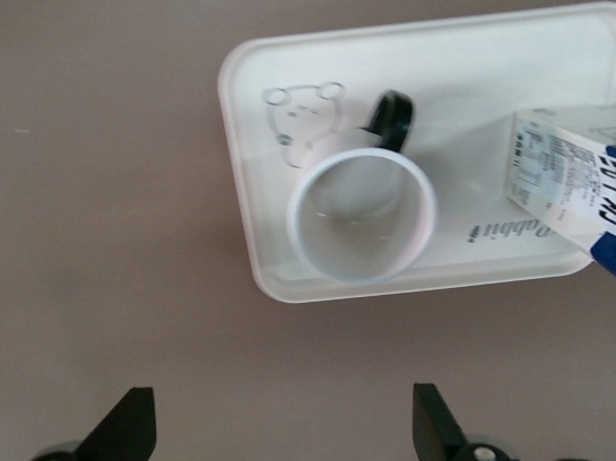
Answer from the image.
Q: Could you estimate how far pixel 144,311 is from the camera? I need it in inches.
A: 16.1
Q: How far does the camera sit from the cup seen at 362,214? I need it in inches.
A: 14.7
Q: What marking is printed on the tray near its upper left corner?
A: A line drawing of a cartoon animal
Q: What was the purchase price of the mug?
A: The photo cannot tell.
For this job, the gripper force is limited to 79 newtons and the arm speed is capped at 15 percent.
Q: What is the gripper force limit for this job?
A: The gripper force is limited to 79 newtons.
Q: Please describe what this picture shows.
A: A white mug with a dark handle and a printed carton rest on a white tray on a brownish surface, with two dark gripper fingers visible at the bottom edge.
